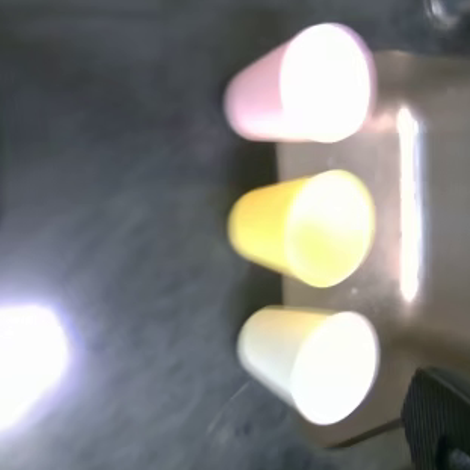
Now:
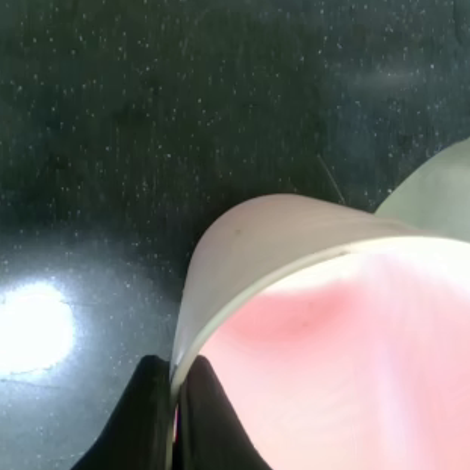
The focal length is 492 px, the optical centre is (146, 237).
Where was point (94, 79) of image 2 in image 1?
[158, 42]
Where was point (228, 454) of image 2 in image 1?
on the gripper
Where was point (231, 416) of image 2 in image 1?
on the gripper
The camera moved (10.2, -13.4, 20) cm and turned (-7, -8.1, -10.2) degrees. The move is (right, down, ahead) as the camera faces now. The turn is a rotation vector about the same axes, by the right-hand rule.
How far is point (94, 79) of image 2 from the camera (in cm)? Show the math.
Same point in image 1: (158, 42)
Lens distortion: small
With the camera's turn undone = (158, 42) rotated by (7, 8.1, 10.2) degrees = (274, -24)
Shift in x = 274 - 94 = 180 px
Pixels from centre = 274 - 146 = 128 px
Depth = (focal length · move right - pixels from centre · move ahead) / shift = (492 · 10.2 - 128 · 20) / 180 = (5018.4 - 2560) / 180 = 2458.4 / 180 = 13.7 cm
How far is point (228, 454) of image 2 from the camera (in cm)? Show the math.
Same point in image 1: it moves with the camera, so can't triangulate
Depth by eye ≈ 6.3 cm
